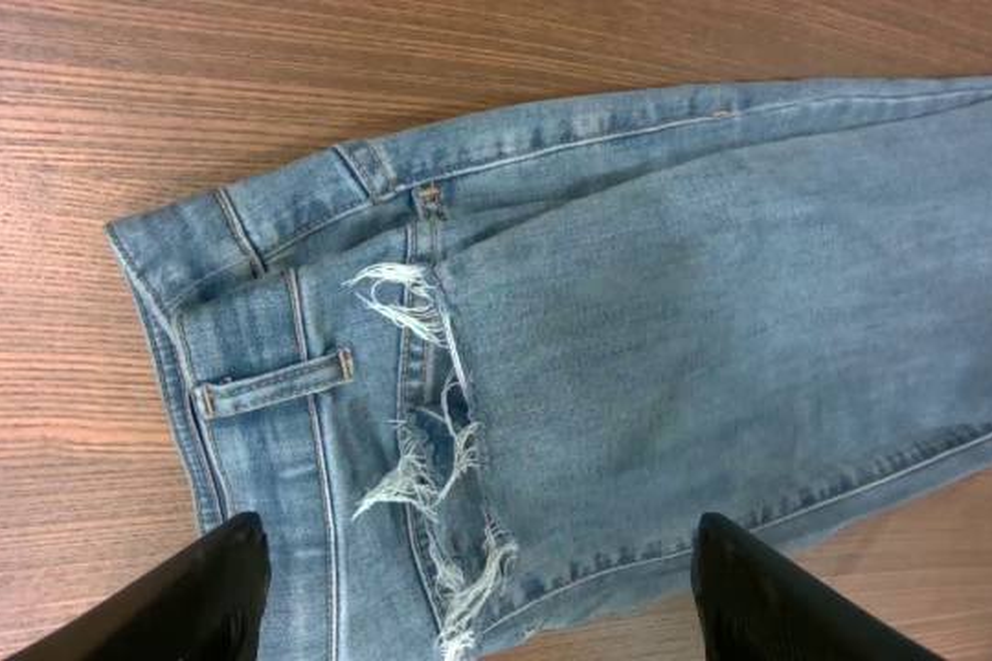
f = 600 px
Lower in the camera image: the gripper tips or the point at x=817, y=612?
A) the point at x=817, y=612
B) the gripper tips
A)
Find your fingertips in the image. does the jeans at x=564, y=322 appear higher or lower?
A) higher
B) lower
A)
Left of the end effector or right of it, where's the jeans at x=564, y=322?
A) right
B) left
A)
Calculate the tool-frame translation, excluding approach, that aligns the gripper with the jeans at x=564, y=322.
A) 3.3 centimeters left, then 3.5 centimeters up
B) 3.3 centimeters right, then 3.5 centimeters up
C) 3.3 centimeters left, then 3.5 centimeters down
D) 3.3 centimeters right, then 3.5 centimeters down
D)
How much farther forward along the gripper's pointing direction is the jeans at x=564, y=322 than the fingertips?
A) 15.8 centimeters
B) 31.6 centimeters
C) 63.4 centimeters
A)
